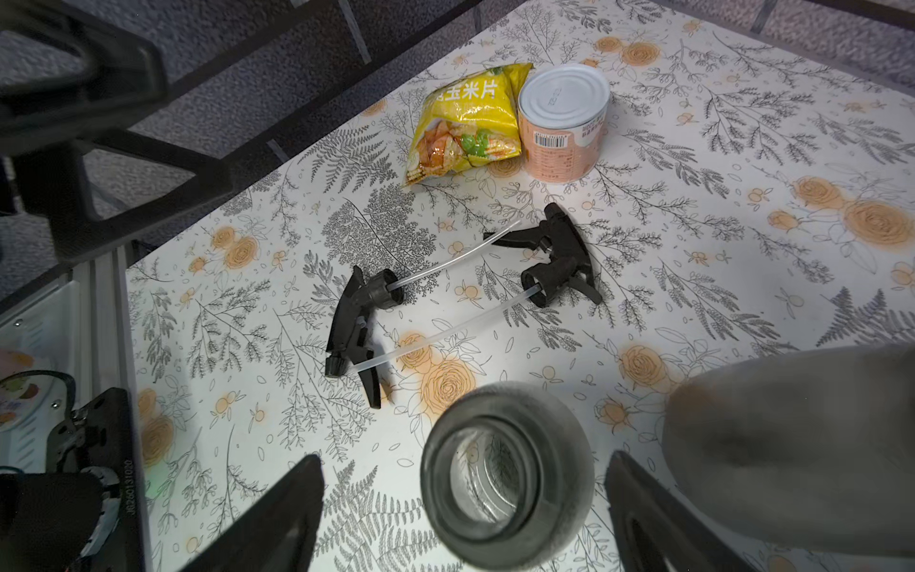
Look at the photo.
[request] Determine whether the can located at (564,98) or the black spray nozzle located at (554,235) is closer to the gripper's fingertip.
a. the black spray nozzle
b. the can
[reply] a
